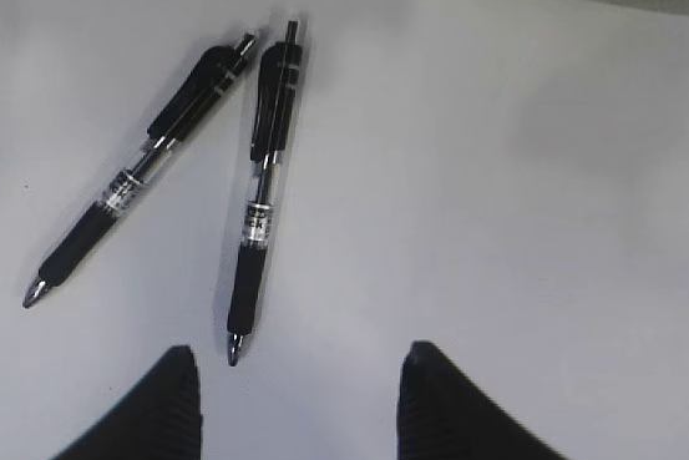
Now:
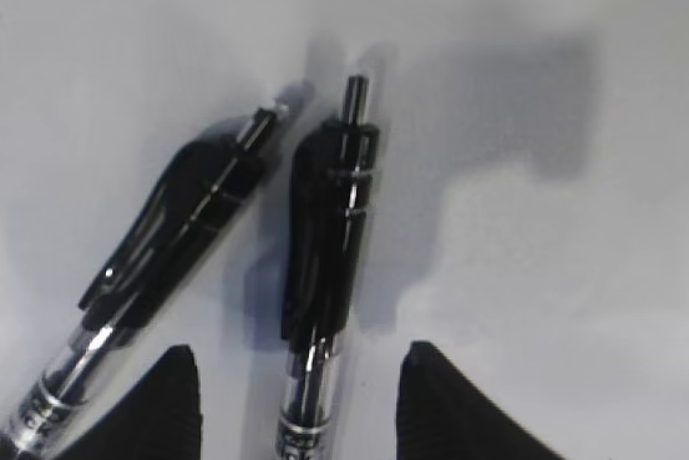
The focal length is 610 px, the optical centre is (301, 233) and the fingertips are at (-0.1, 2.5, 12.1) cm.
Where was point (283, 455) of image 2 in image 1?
[247, 223]
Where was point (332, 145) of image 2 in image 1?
[279, 50]
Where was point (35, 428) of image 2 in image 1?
[119, 193]
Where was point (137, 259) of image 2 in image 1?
[180, 106]
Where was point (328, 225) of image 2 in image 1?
[276, 90]
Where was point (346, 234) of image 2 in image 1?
[285, 98]
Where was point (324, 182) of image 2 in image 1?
[275, 69]
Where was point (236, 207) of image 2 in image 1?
[233, 82]
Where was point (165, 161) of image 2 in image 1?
[197, 57]
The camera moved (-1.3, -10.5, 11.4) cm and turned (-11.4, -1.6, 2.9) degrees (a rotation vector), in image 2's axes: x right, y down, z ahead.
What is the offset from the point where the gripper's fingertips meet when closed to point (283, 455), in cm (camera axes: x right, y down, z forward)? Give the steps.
Same point in image 1: (247, 223)
Lens distortion: small
With the camera's turn undone = (247, 223) rotated by (11.4, 1.6, -2.9) degrees = (260, 102)
Disparity in y = 102 − 455 = -353 px
Pixels from centre = 102 − 233 = -131 px
Depth = (focal length × move down − pixels from centre × move ahead) / disparity = (610 × (-10.5) − (-131) × 11.4) / (-353) = (-6405 − (-1493.4)) / (-353) = -4911.6 / (-353) = 13.9 cm
Right of the camera = (x − centre x) × depth / focal length = (283 − 301) × 13.9 / 610 = -0.4 cm
Down from the camera = (y − centre y) × depth / focal length = (455 − 233) × 13.9 / 610 = 5.1 cm
Offset = (right, down, depth) − fingertips = (-0.4, 5.1, 13.9) − (-0.1, 2.5, 12.1) = (-0.3, 2.6, 1.8) cm
Between the fingers? no
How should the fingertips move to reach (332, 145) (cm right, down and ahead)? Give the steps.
Same point in image 1: (279, 50)
Lens distortion: small
With the camera's turn undone = (279, 50) rotated by (11.4, 1.6, -2.9) degrees = (282, -91)
Disparity in y = -91 − 145 = -236 px
Pixels from centre = -91 − 233 = -324 px
Depth = (focal length × move down − pixels from centre × move ahead) / disparity = (610 × (-10.5) − (-324) × 11.4) / (-236) = (-6405 − (-3693.6)) / (-236) = -2711.4 / (-236) = 11.5 cm
Right of the camera = (x − centre x) × depth / focal length = (332 − 301) × 11.5 / 610 = 0.6 cm
Down from the camera = (y − centre y) × depth / focal length = (145 − 233) × 11.5 / 610 = -1.7 cm
Offset = (right, down, depth) − fingertips = (0.6, -1.7, 11.5) − (-0.1, 2.5, 12.1) = (0.7, -4.2, -0.6) cm
Between the fingers? no
